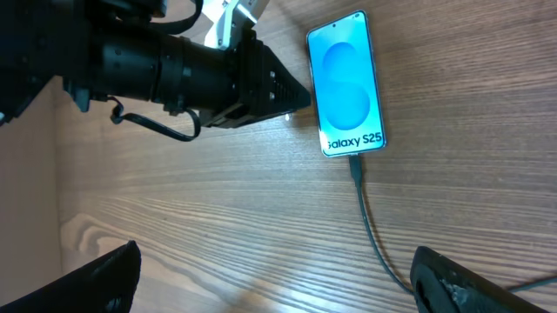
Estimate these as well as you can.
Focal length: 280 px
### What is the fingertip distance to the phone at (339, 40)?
27.5 cm.

